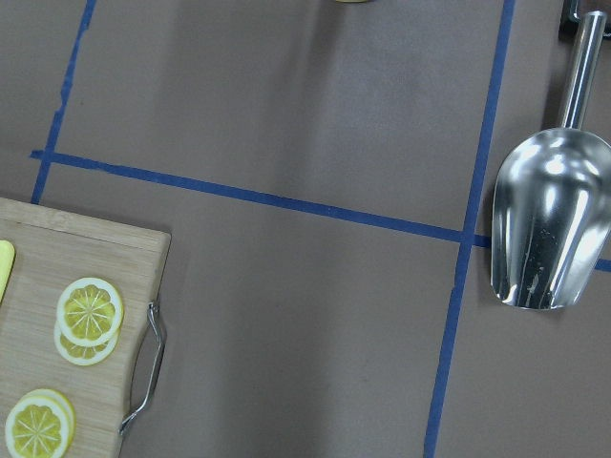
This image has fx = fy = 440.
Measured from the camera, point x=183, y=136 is 0.417 meters away.
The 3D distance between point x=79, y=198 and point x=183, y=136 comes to 0.115 meters.
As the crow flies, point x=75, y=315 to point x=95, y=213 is 0.095 meters.
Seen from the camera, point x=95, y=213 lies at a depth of 0.415 meters.
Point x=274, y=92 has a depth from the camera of 0.415 meters.
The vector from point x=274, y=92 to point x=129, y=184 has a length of 0.162 meters.
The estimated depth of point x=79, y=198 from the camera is 0.418 meters.
